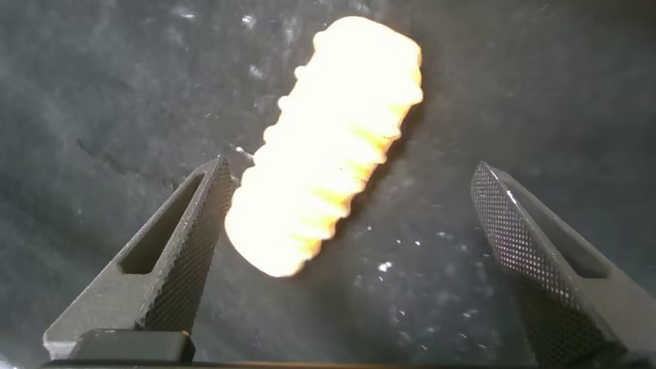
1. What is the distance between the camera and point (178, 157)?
0.227 m
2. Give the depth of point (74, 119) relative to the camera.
0.241 m
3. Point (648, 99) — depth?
0.162 m
